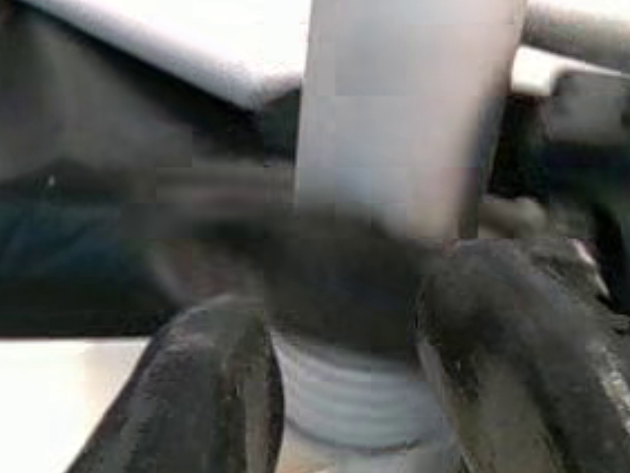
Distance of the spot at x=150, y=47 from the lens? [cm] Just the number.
35.9
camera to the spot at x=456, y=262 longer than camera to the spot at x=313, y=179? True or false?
False.
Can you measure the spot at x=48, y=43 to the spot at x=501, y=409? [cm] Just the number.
33.6
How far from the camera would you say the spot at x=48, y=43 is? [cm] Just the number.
37.4
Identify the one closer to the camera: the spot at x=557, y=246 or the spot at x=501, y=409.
spot at x=501, y=409
